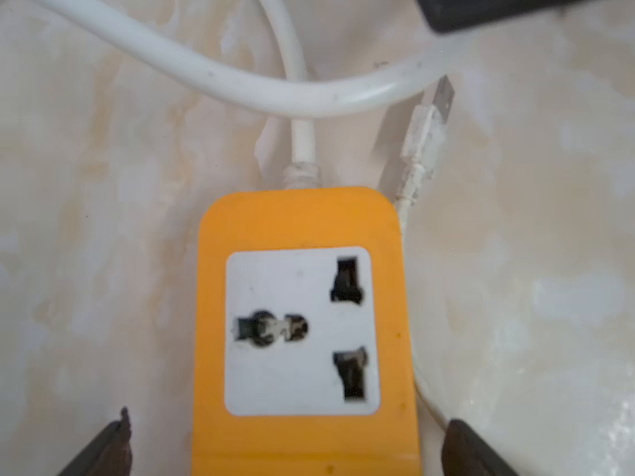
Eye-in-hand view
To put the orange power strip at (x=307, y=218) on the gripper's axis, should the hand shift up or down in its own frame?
up
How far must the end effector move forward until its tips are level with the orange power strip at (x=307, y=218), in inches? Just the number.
0.8
